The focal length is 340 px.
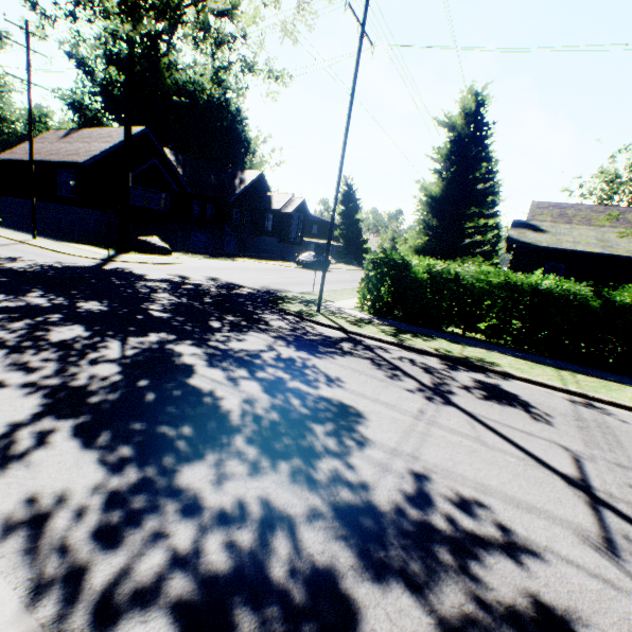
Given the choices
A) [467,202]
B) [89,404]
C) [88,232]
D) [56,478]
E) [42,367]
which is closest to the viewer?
[56,478]

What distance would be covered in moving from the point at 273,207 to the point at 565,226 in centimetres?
2992

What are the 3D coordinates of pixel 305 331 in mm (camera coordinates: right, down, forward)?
(-297, 448, 9723)

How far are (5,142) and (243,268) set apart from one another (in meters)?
84.2

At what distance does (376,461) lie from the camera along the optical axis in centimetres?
405

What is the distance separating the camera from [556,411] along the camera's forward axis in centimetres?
661

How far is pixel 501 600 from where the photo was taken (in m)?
2.55

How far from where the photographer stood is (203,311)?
33.0ft

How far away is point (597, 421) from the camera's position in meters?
6.47

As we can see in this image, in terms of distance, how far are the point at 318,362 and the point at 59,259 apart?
49.3 feet

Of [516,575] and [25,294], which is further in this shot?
[25,294]

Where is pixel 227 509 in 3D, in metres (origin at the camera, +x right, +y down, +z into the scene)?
(-0.79, 1.73, 2.98)

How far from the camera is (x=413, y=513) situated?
3304mm

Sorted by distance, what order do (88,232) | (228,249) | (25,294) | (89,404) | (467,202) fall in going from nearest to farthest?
(89,404) → (25,294) → (467,202) → (88,232) → (228,249)

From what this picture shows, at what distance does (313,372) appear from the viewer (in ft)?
21.7

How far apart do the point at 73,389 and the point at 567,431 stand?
25.6 feet

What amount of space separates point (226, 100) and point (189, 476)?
186 feet

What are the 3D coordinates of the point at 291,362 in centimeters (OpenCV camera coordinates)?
(-52, 96, 700)

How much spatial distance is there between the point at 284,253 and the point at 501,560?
43.9 metres

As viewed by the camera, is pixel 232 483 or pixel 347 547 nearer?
pixel 347 547

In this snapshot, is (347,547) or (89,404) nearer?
(347,547)

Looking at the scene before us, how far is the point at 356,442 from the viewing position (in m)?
4.40

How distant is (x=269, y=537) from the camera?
109 inches
